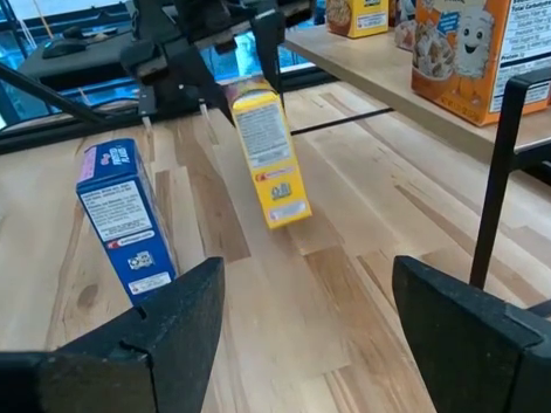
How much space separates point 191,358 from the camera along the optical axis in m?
0.077

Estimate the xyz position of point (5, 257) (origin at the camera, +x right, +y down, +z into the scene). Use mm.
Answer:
(-296, 56, 413)

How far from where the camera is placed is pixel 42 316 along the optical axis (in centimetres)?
33.2

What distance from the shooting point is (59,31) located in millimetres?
2895

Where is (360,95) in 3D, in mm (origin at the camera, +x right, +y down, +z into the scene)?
(157, -205, 696)

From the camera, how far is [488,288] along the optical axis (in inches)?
11.59

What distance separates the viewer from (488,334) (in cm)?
6.4

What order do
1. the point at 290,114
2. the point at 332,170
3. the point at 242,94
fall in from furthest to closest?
the point at 290,114
the point at 332,170
the point at 242,94

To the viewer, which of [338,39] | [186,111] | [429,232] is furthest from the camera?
[186,111]

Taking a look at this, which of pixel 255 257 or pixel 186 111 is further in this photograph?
pixel 186 111

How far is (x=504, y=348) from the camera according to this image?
0.198 feet

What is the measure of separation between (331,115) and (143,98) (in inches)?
14.70

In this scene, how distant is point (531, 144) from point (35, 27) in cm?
354.7

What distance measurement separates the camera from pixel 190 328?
0.076m

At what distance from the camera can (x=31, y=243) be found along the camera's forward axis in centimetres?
42.8

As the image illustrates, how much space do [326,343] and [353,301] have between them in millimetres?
45

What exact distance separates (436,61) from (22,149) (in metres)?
0.721

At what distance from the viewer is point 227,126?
64.8 cm

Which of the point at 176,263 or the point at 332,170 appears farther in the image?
the point at 332,170

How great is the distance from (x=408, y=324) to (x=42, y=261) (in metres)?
0.413

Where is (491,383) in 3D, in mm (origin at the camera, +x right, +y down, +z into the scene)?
(37, 30, 64)

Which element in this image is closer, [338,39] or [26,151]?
[338,39]

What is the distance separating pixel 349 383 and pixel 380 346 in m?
0.036
